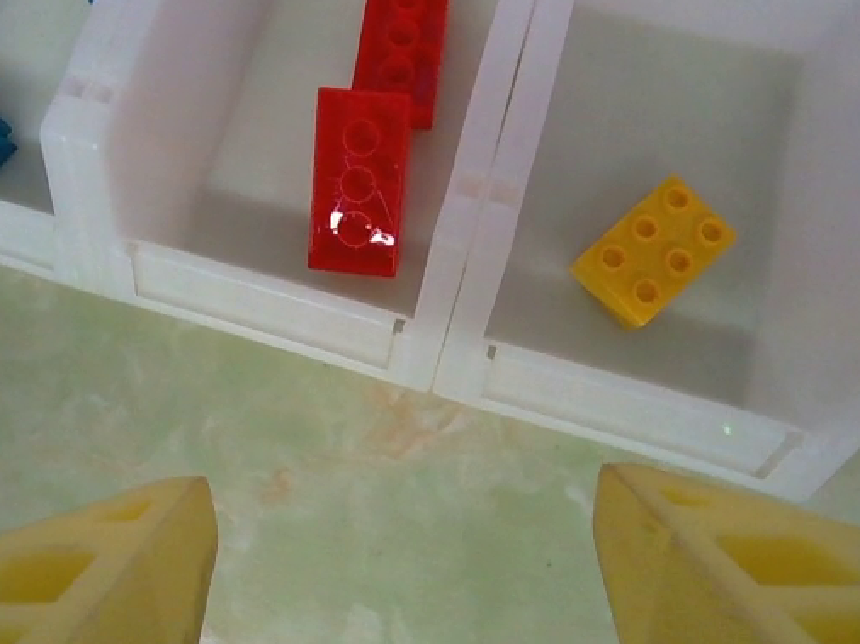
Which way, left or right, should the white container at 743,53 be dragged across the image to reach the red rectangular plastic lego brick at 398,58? Left.
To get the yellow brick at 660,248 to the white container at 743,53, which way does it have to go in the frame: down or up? Up.
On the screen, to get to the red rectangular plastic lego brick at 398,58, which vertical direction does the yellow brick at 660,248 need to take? Up.
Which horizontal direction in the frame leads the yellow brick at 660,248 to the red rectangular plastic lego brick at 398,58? Left.
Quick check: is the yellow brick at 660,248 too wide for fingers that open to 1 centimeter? Yes.
